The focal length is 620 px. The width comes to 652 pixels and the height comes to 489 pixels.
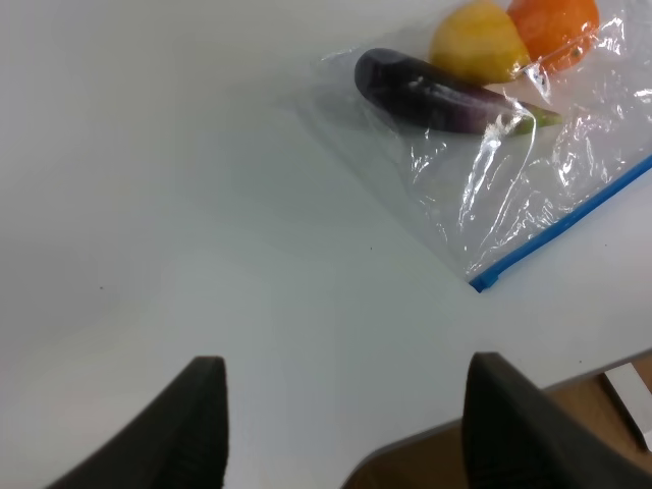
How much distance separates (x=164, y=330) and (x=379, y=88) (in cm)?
26.1

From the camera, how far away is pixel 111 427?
0.098m

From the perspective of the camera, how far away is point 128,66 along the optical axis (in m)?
0.536

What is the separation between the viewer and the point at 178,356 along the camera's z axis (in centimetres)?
39.6

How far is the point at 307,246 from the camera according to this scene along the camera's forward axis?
0.450 metres

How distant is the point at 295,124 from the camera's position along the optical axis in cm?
51.6

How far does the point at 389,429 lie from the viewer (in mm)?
376

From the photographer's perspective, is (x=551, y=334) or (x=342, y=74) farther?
(x=342, y=74)

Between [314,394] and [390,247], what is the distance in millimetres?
128

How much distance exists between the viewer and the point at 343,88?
0.543 meters

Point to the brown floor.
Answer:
(584,401)

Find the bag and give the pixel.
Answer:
[509,195]

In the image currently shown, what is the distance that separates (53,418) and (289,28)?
1.287ft

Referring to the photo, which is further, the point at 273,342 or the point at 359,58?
the point at 359,58

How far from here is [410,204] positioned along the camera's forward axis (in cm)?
48.0

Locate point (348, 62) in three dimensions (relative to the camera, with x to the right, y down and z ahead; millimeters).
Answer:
(15, -167, 559)

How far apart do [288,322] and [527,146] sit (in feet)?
0.848

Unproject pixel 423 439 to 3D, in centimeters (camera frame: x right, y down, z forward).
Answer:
(5.5, 11.6, 37.6)
